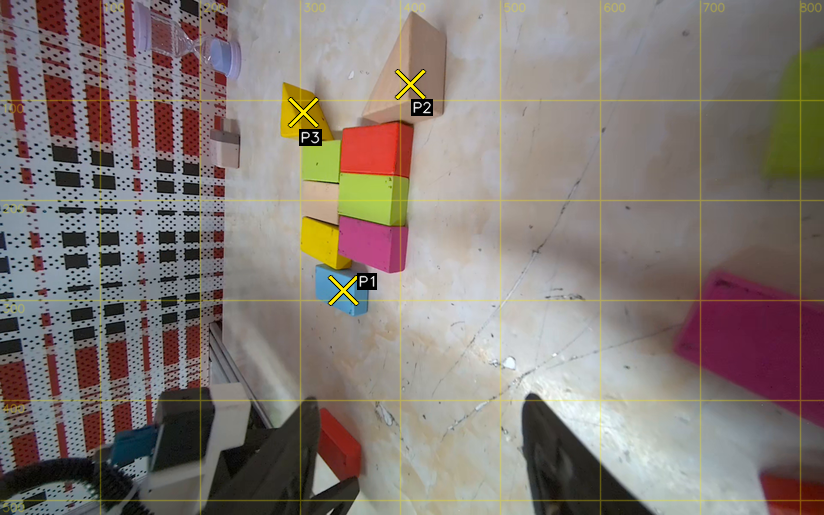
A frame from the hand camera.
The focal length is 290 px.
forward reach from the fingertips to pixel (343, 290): 129 mm.
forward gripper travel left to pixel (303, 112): 200 mm.
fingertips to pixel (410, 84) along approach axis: 107 mm.
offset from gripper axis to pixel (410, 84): 3 mm to the left and 94 mm up.
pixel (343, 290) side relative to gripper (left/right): Left.
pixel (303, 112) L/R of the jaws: Left.
